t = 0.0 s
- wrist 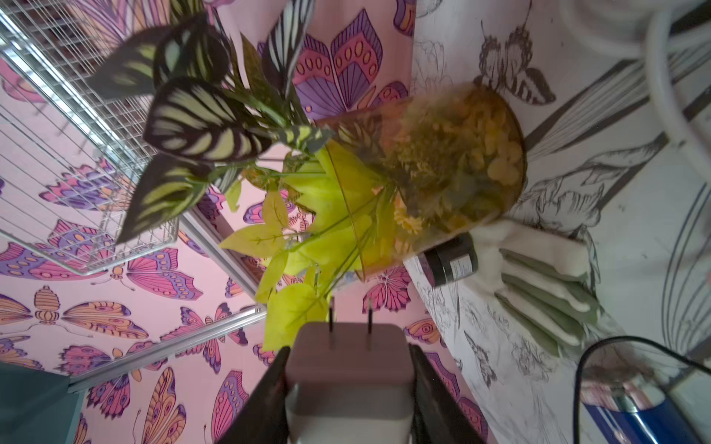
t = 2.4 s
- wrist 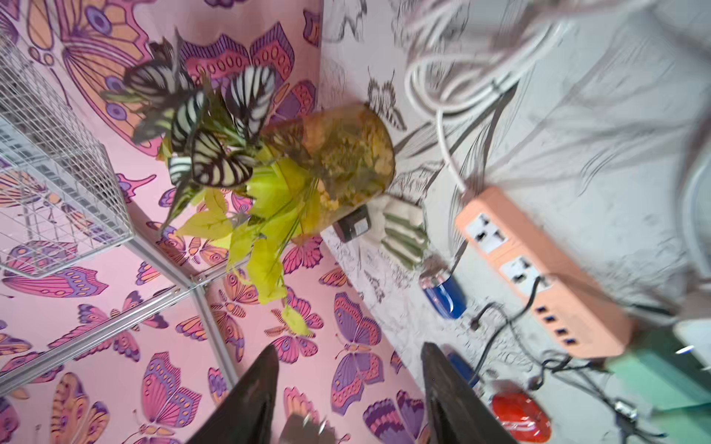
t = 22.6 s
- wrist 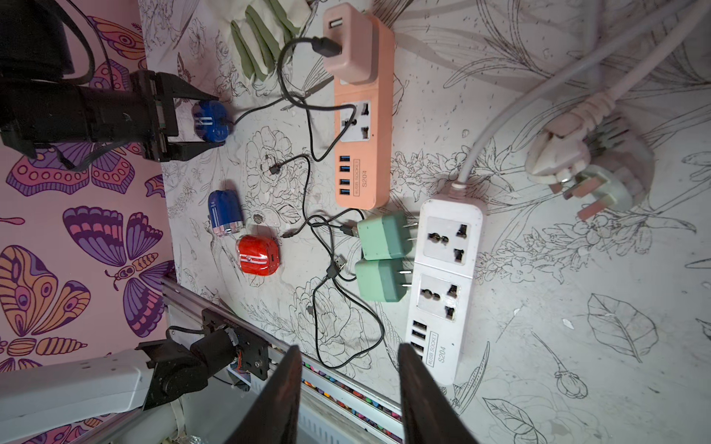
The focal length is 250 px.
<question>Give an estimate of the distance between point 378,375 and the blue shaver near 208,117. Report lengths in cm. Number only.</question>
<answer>40.2</answer>
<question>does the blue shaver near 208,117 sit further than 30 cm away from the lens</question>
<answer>yes</answer>
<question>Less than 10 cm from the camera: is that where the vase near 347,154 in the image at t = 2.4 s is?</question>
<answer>no</answer>
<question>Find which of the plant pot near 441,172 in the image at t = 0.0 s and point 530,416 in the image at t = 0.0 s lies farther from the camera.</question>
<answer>point 530,416 in the image at t = 0.0 s</answer>
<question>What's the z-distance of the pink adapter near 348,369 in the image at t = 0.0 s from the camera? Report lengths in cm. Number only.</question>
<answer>7.2</answer>
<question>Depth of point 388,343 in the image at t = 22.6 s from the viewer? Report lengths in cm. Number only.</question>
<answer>29.4</answer>
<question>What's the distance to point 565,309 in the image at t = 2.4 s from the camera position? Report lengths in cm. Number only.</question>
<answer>21.9</answer>
